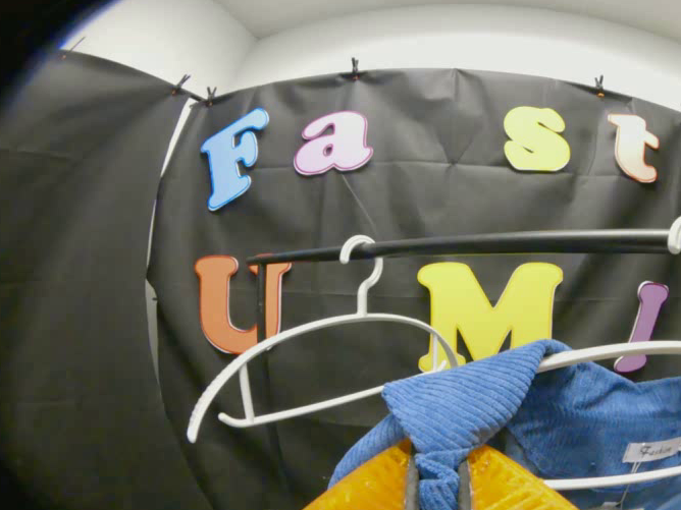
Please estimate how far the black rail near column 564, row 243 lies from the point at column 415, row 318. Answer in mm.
520mm
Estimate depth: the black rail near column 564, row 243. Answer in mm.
180mm
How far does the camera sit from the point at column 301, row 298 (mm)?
754mm
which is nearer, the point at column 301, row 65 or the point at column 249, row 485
the point at column 249, row 485
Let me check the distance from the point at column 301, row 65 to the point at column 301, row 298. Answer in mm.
819mm
